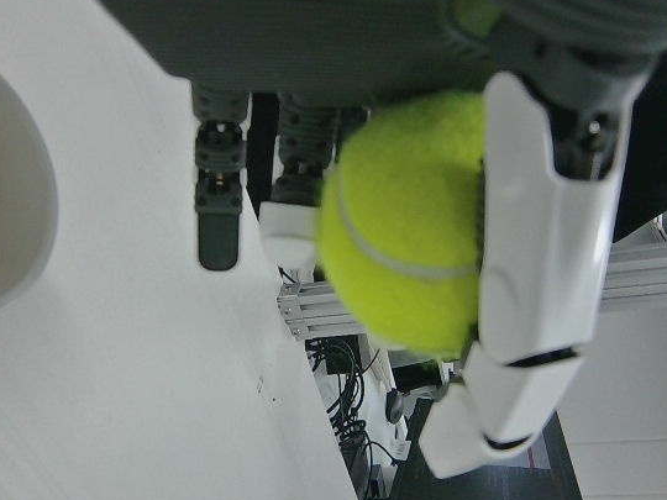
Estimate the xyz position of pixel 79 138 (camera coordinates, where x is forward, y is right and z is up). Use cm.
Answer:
(37.3, -16.7, 7.3)

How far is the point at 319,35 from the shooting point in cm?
8.6

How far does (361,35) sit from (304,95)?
2.4cm

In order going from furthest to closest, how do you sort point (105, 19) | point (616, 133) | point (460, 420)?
point (105, 19), point (460, 420), point (616, 133)

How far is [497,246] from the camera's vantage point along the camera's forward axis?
0.088 m

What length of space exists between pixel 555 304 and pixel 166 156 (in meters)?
0.431

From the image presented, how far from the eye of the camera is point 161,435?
1.373 ft

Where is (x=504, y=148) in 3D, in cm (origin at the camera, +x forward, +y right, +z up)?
(8.1, 2.4, 1.4)

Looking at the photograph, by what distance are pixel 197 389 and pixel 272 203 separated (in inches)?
14.32

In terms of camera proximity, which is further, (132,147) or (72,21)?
(132,147)

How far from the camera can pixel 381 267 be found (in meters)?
0.110

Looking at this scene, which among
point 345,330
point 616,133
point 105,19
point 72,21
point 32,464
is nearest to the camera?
point 616,133

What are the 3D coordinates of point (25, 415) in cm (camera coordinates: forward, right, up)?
(30.4, -16.5, -8.9)

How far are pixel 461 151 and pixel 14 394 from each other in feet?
0.950

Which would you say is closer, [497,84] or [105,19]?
[497,84]

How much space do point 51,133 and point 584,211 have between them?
13.67 inches

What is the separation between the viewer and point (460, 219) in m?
0.102

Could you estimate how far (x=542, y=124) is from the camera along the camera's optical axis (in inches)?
2.97

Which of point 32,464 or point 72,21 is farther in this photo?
point 72,21

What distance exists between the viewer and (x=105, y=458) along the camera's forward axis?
0.360m

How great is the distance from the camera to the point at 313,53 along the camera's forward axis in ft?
0.296

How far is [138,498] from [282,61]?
1.229 ft

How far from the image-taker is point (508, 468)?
1.071m
